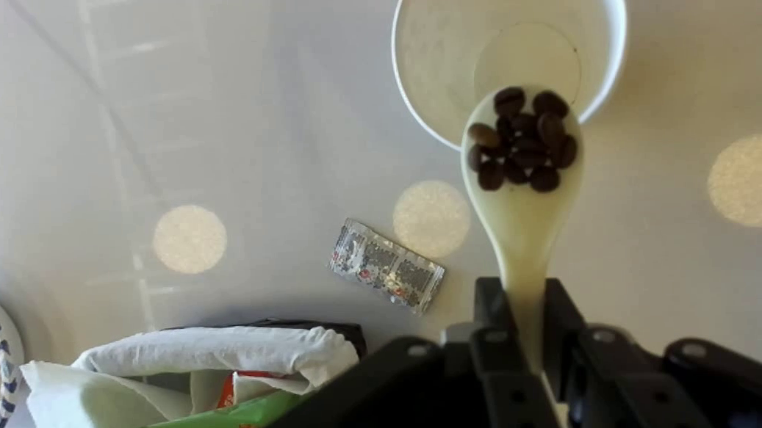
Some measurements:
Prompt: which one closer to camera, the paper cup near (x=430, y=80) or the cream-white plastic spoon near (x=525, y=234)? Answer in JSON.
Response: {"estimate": "cream-white plastic spoon"}

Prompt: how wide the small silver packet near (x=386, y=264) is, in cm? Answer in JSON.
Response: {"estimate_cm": 3.4}

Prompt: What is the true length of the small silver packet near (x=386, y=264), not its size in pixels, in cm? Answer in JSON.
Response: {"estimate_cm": 7.5}

